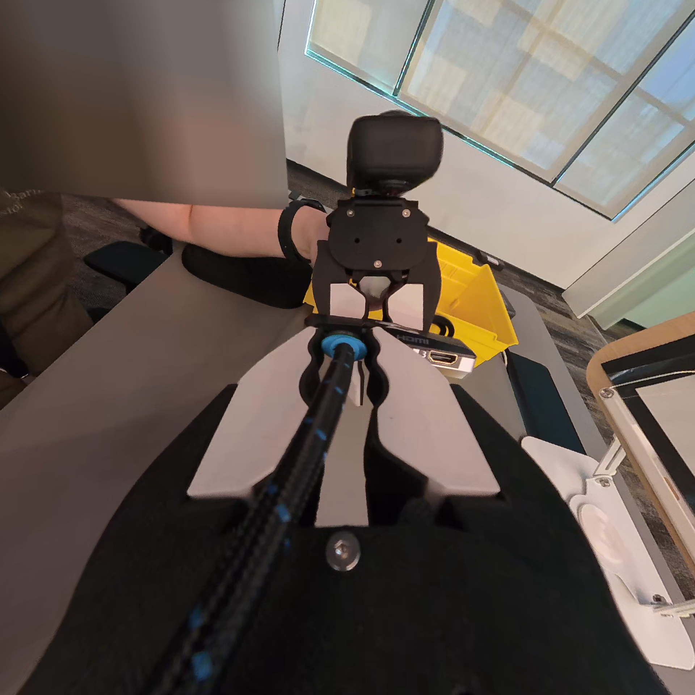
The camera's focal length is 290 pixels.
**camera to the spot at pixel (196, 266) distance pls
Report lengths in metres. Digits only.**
0.40

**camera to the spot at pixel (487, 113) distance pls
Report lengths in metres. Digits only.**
2.26

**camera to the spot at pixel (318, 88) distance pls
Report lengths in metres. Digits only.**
2.21

